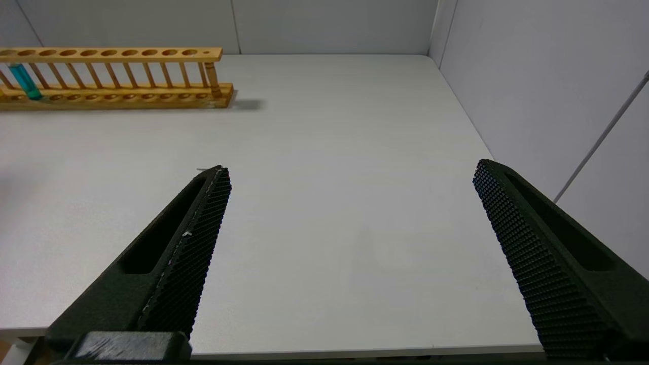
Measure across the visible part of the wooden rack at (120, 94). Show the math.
Real size ≈ 9.2 cm
Edge pixels: (116, 48), (116, 108)
Size in pixels = 108 − 48 = 60 px
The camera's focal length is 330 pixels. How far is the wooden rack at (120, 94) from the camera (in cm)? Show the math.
Depth = focal length × real size ÷ size in pixels = 330 × 9.2 ÷ 60 = 50.6 cm
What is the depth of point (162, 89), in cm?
55.0
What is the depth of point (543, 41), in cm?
39.7
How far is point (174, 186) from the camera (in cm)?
38.0
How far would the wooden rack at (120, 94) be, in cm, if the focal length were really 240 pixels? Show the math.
Depth = focal length × real size ÷ size in pixels = 240 × 9.2 ÷ 60 = 36.8 cm
